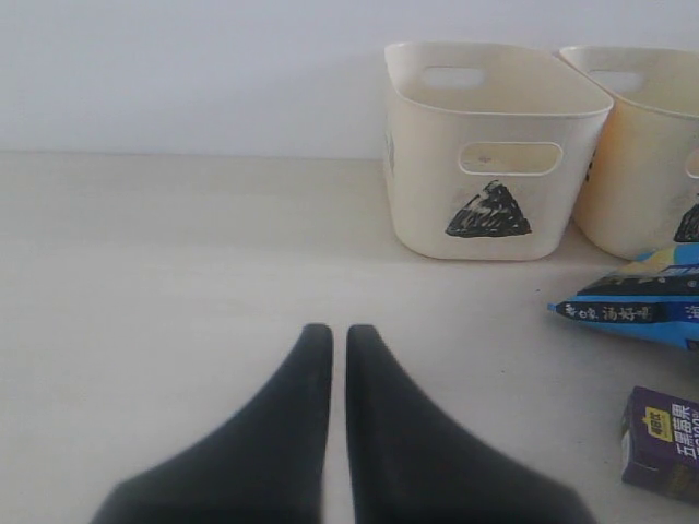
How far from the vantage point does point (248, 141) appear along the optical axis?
0.656 meters

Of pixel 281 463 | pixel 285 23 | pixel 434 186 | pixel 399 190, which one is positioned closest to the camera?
pixel 281 463

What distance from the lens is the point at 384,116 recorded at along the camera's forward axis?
639mm

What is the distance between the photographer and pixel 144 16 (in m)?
0.576

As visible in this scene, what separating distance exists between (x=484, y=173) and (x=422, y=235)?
78 millimetres

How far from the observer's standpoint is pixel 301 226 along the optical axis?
1.715ft

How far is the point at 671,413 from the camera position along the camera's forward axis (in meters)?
0.290

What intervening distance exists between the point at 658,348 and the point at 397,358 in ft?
0.615

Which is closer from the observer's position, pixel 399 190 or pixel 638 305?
pixel 638 305

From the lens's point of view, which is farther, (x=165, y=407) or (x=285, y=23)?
(x=285, y=23)

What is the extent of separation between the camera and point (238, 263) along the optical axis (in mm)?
465

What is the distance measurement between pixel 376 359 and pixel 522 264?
1.331 ft

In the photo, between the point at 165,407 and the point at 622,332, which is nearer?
the point at 165,407

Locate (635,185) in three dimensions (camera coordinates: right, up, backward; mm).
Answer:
(235, 43, -442)

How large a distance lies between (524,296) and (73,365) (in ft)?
1.099

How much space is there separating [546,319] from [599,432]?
104 mm

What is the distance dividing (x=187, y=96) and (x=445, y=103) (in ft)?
0.988

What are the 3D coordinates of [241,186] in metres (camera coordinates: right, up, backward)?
(-0.116, 0.058, -0.595)

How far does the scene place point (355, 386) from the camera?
9.3 cm

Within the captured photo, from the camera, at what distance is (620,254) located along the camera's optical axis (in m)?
0.481

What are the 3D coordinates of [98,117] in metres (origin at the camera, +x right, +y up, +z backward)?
(-0.292, 0.142, -0.639)

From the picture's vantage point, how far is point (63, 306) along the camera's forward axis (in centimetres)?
41.0

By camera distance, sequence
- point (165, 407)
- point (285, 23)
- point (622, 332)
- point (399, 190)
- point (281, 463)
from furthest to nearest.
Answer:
point (285, 23)
point (399, 190)
point (622, 332)
point (165, 407)
point (281, 463)
